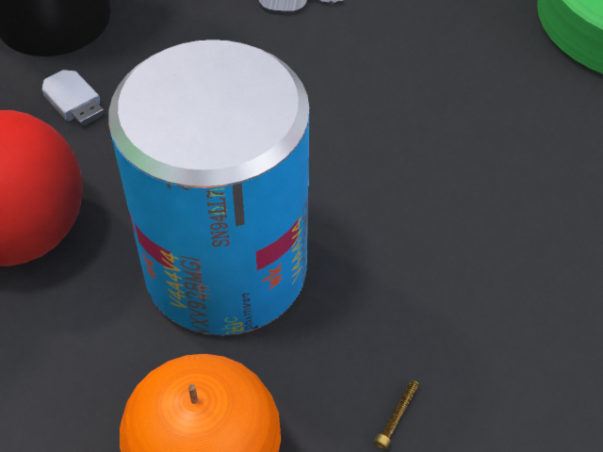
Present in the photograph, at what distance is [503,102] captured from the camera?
49.7 centimetres

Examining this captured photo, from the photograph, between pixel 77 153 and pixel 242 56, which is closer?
pixel 242 56

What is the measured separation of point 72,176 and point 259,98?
0.361ft

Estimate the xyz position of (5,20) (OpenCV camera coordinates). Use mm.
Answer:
(-157, -109, 496)

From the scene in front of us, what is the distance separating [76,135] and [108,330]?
120 millimetres

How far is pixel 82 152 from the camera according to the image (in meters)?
0.47

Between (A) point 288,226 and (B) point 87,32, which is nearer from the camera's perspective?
(A) point 288,226

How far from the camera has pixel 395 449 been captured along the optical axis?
0.38m

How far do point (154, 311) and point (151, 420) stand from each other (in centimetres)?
9.4

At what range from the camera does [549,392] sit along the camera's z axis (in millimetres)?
396

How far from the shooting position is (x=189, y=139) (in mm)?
333

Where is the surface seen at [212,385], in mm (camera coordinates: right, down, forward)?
(-32, 57, 336)

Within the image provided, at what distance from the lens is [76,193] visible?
41.4 cm

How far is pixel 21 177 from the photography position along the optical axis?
0.39 metres

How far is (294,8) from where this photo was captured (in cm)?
53.6

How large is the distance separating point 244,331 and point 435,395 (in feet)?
0.28

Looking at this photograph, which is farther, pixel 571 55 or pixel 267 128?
pixel 571 55
